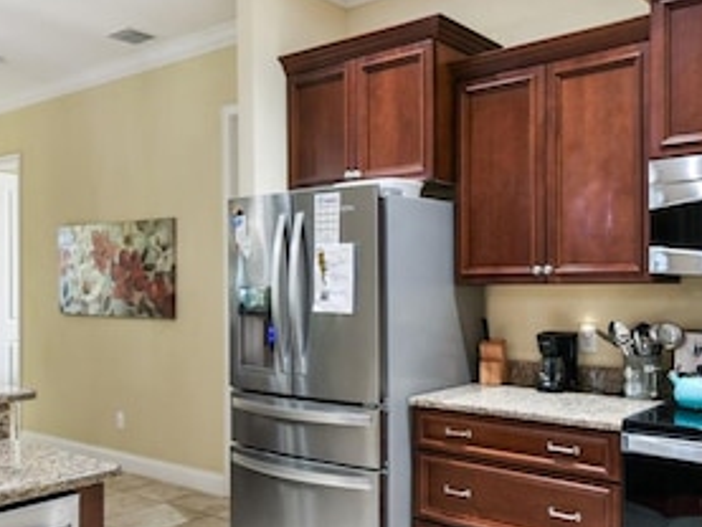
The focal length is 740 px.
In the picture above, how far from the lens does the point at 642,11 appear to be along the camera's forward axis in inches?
118

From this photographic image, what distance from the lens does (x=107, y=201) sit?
5.68m

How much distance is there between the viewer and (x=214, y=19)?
15.5ft

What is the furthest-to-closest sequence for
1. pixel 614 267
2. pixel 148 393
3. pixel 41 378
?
pixel 41 378 → pixel 148 393 → pixel 614 267

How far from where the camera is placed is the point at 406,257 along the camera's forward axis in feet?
9.84

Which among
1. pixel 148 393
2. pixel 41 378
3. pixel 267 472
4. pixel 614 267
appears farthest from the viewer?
pixel 41 378

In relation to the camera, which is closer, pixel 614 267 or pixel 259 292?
pixel 614 267

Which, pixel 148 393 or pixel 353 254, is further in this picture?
pixel 148 393

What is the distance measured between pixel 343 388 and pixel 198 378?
2.19 meters

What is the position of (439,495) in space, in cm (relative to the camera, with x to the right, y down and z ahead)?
(37, 93, 290)

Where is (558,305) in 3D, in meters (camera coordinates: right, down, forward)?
(0.93, 0.19, 3.18)

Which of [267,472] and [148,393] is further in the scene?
[148,393]

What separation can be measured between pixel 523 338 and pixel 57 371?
418 cm

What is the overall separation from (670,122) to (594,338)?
0.98m

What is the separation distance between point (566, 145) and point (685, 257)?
70 cm

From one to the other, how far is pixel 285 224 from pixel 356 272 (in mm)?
439

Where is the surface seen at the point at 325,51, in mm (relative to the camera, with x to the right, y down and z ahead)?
(-97, -980, 3513)

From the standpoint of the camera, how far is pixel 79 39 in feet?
17.0

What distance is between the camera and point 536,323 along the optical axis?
326 cm

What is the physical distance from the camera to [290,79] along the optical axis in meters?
3.73

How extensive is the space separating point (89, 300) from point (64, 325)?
434 millimetres

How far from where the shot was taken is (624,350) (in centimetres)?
281

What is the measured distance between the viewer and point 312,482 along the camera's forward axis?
3.06 metres
